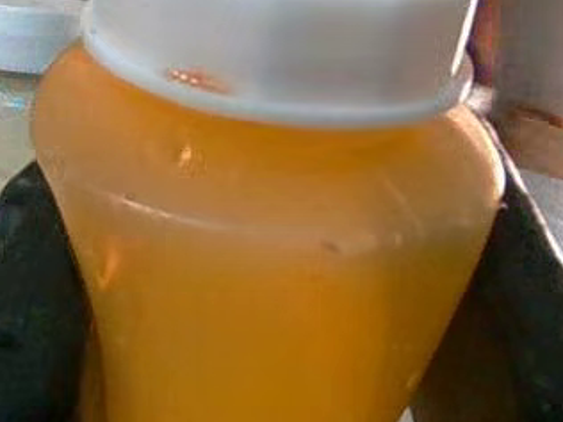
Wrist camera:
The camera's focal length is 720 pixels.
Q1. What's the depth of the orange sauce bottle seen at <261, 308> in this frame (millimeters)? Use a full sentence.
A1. Relative to the camera, the orange sauce bottle seen at <261, 308> sits at a depth of 59 mm.

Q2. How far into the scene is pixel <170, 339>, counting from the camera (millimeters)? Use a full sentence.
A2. The distance from the camera to pixel <170, 339> is 62 mm.

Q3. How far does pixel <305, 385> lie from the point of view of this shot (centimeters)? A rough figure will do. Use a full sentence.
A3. Looking through the camera, pixel <305, 385> is about 7 cm away.

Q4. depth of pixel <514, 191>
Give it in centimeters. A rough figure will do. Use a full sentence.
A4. The camera is separated from pixel <514, 191> by 7 cm.

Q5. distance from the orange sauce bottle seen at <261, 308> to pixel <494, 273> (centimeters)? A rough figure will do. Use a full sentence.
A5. A straight line from the orange sauce bottle seen at <261, 308> to pixel <494, 273> would be 2 cm long.

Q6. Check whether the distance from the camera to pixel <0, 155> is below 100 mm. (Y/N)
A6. N.

